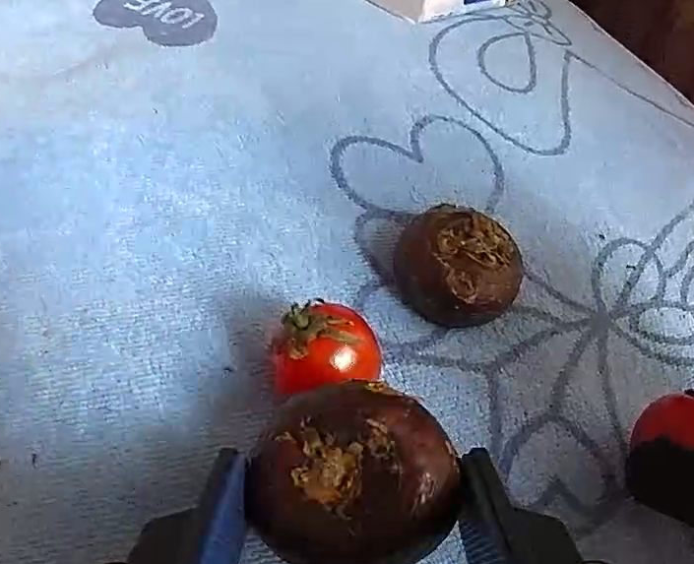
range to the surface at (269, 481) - 4 inches
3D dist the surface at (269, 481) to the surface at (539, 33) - 14 inches
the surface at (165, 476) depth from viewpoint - 5 inches
